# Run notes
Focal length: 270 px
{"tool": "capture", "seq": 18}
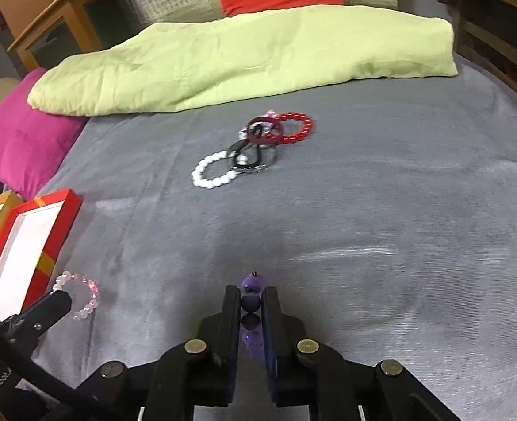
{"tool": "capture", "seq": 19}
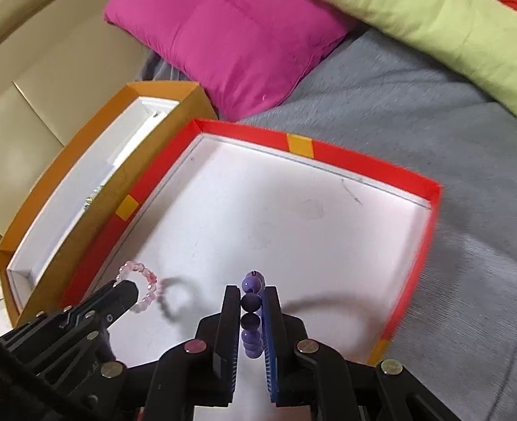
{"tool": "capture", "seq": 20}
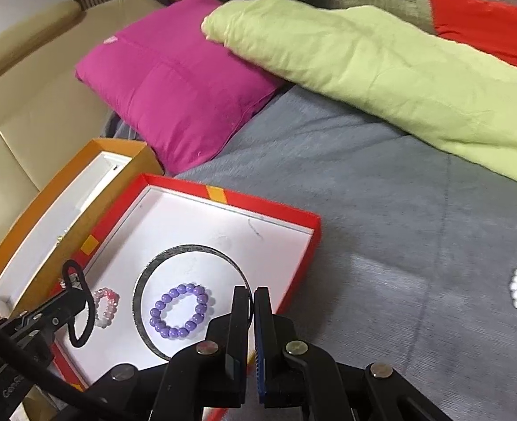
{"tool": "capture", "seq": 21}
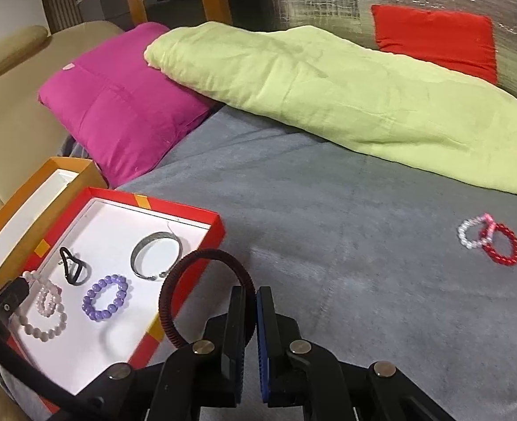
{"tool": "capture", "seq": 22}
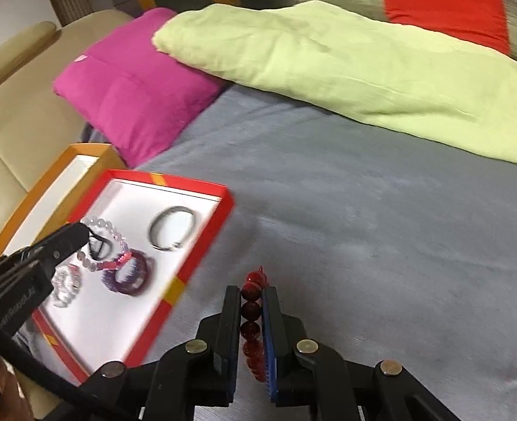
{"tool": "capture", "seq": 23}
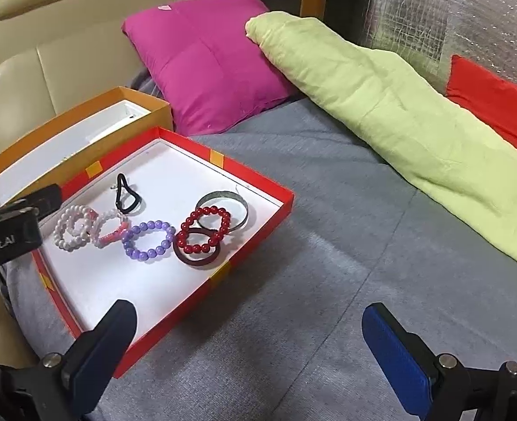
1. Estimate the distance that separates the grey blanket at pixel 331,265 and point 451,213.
Roughly 258 millimeters in a straight line.
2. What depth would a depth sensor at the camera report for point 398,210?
Close to 355 millimeters.
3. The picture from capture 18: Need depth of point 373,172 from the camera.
Somewhere near 269 millimeters.
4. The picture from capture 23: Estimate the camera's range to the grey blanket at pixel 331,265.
Looks like 285 millimeters.
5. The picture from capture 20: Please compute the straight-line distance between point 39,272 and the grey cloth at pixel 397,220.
It comes to 430 millimeters.
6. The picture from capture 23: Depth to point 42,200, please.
Maybe 132 millimeters.
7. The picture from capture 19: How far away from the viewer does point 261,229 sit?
About 223 millimeters from the camera.
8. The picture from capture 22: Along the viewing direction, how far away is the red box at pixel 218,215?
Looks like 294 millimeters.
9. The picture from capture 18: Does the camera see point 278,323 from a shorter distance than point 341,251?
Yes
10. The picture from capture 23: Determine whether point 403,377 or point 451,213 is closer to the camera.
Point 403,377, by the look of it.
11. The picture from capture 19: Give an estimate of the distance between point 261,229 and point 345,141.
It comes to 124 millimeters.
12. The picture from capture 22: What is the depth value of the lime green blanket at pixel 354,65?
Roughly 335 millimeters from the viewpoint.
